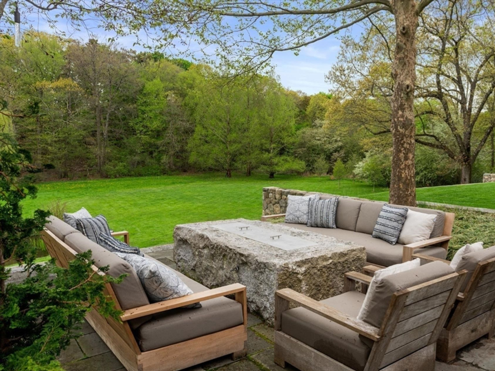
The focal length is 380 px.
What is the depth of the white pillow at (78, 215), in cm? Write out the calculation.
Opposite edges: (67, 223), (86, 208)
True size ≈ 23.7 cm
Apparent size = √((86 − 67)² + (223 − 208)²) = 24 px
Depth = focal length × true size / apparent size = 380 × 23.7 / 24 = 375.2 cm
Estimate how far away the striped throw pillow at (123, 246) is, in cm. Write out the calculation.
Opposite edges: (98, 235), (142, 256)
True size ≈ 40.5 cm
Apparent size = √((142 − 98)² + (256 − 235)²) = 49 px
Depth = focal length × true size / apparent size = 380 × 40.5 / 49 = 314.1 cm
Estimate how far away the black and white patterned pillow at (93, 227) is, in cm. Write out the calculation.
Opposite edges: (77, 229), (109, 229)
True size ≈ 30.2 cm
Apparent size = 109 − 77 = 32 px
Depth = focal length × true size / apparent size = 380 × 30.2 / 32 = 358.6 cm
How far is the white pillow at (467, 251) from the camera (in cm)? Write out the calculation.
Opposite edges: (449, 265), (482, 241)
True size ≈ 28.5 cm
Apparent size = √((482 − 449)² + (265 − 241)²) = 41 px
Depth = focal length × true size / apparent size = 380 × 28.5 / 41 = 264.1 cm
